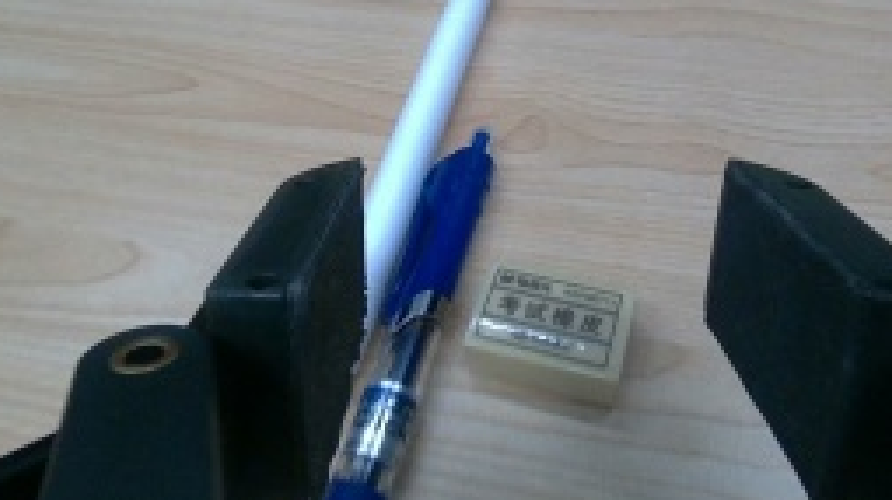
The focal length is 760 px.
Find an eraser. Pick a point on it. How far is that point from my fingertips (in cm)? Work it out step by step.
Where the fingertips would meet: at (524, 232), depth ~ 11.2 cm
Eraser: at (550, 337), depth ~ 15.4 cm
Forward = object depth - fingertip depth = 15.4 - 11.2 = 4.2 cm
Right of the fingertips ~ 0.9 cm
Down from the fingertips ~ 2.4 cm
Total distance = sqrt(forward**2 + right**2 + down**2) = sqrt(4.2**2 + 0.9**2 + 2.4**2) = 4.9 cm
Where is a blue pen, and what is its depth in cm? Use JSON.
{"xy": [400, 382], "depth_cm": 15.3}
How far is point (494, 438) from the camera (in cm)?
15.4
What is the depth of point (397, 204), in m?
0.183
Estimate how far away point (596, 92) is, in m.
0.216
